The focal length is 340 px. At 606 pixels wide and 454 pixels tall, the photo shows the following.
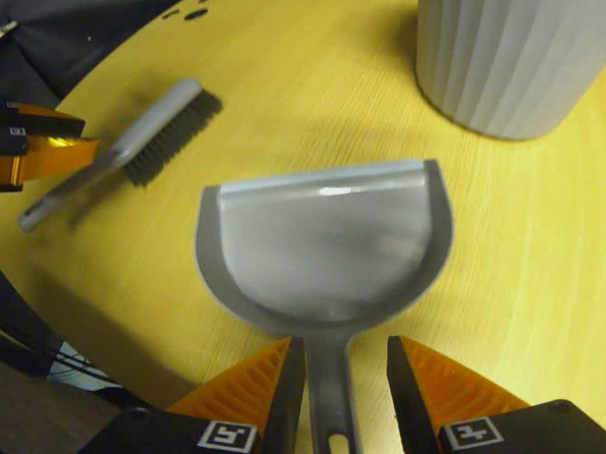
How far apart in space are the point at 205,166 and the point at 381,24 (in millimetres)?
333

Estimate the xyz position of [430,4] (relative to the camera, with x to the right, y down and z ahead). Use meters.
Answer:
(0.093, -0.194, 0.181)

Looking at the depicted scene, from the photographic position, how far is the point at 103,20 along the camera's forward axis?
1.793 feet

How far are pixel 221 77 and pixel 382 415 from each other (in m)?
0.458

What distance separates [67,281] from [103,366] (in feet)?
0.411

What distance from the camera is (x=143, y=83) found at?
1.393 ft

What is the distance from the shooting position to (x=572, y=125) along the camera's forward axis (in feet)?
0.846

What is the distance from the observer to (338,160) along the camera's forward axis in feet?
0.986

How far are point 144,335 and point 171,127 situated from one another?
24.1 cm

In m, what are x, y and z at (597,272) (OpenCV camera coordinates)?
(0.266, 0.055, 0.206)

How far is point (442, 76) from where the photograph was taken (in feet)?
0.784

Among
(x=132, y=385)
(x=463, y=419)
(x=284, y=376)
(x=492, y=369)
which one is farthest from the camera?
(x=132, y=385)

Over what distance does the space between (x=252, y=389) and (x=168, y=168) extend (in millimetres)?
301

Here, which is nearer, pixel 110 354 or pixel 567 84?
pixel 567 84

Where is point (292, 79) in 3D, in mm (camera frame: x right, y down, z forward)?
(-16, -199, 355)

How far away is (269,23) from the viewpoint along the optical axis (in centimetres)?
42.3

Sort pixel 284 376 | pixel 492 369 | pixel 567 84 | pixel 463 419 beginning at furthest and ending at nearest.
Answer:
pixel 492 369, pixel 567 84, pixel 284 376, pixel 463 419

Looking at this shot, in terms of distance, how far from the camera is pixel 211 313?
270 mm

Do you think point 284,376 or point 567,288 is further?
point 567,288

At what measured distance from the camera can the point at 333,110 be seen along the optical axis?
0.324 meters

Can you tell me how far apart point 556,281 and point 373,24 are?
0.435m

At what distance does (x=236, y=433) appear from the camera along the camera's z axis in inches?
2.86

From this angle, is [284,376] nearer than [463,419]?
No
